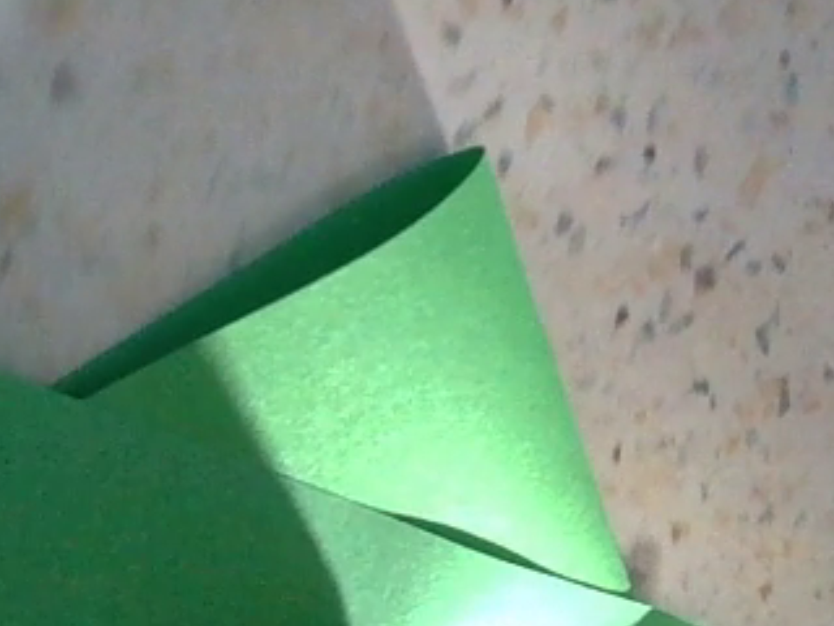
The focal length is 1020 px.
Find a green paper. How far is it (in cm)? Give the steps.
Pixel: (379, 353)
Opposite edges: (341, 493), (470, 151)
Span in pixels = sqrt((470 - 341)^2 + (493 - 151)^2) = 366 px
Real span ≈ 3.0 cm
Depth = focal length * real span / span in pixels = 1020 * 3.0 / 366 = 8.4 cm
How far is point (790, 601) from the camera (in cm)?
12.6
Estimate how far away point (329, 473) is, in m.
0.081
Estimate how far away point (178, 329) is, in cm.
7.4
